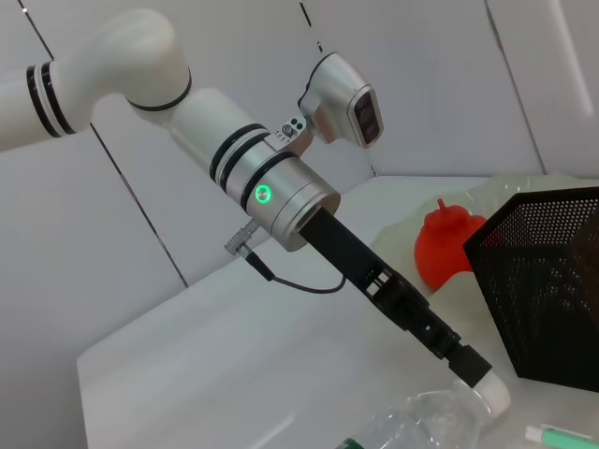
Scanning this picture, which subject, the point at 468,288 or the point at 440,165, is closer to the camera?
the point at 468,288

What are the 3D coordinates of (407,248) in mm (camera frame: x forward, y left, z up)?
(600, -108, -24)

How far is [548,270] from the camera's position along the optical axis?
1.105 ft

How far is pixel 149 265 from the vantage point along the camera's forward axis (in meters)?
0.920

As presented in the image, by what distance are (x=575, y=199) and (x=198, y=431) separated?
0.372m

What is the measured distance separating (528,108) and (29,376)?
79.0cm

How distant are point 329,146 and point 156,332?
0.444 metres

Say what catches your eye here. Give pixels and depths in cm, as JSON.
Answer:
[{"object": "orange", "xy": [448, 247], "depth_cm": 52.1}, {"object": "white cap", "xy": [489, 390], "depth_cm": 35.1}]

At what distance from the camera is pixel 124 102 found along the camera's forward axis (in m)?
0.879

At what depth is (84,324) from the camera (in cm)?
88.8

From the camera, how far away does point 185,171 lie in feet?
3.050

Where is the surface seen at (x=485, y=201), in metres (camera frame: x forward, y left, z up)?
(0.648, -0.204, 0.027)

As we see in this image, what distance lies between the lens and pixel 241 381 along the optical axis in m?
0.571

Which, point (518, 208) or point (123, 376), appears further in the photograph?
point (123, 376)

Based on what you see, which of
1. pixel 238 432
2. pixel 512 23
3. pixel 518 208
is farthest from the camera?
pixel 512 23

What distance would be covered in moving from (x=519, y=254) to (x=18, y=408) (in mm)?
802

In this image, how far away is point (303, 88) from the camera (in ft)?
3.271

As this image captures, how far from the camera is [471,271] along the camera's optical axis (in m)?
0.506
